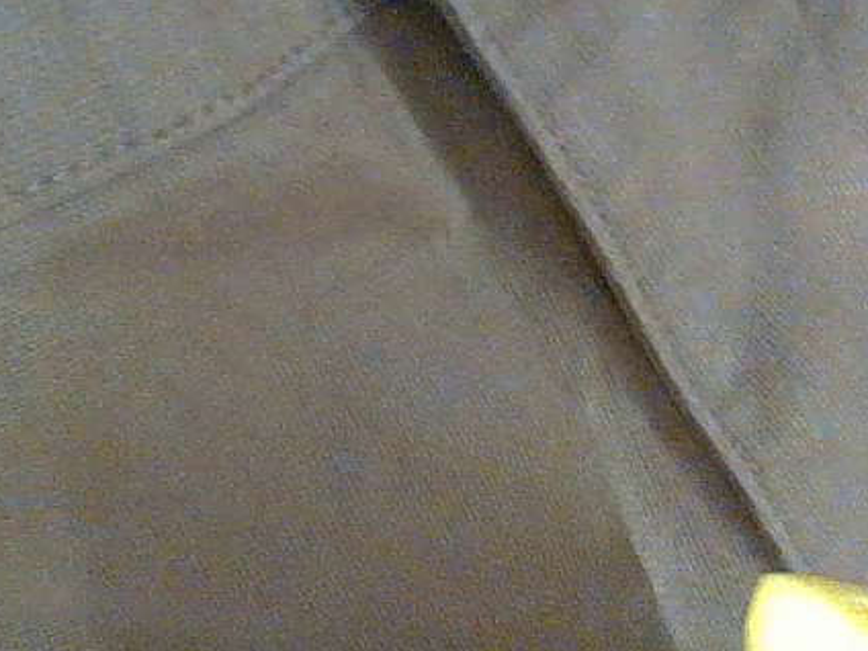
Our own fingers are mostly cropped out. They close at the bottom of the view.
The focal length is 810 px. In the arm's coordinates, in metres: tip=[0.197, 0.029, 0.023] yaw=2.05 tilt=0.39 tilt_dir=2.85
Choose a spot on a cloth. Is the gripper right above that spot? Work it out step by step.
Cloth: at (326, 279)
Going straight down, the gripper lands at: (311, 582)
Error right in the picture: about 0.002 m
Error up in the picture: about 0.039 m
Picture right, in the arm's axes = (cos(yaw), sin(yaw)) = (cos(2.05), sin(2.05)) = (-0.461, 0.887)
Picture up, in the arm's axes = (-sin(yaw), cos(yaw)) = (-0.887, -0.461)
Move = error right * picture right + error up * picture up = 0.002 * (-0.461, 0.887) + 0.039 * (-0.887, -0.461) = (-0.036, -0.016) m
Goal = tip + move = (0.197, 0.029) + (-0.036, -0.016) = (0.161, 0.013) m
Length of the move = sqrt((-0.036)^2 + (-0.016)^2) = 0.039 m
Lined up (within 0.02 m)? 0.039 >= 0.02, so no
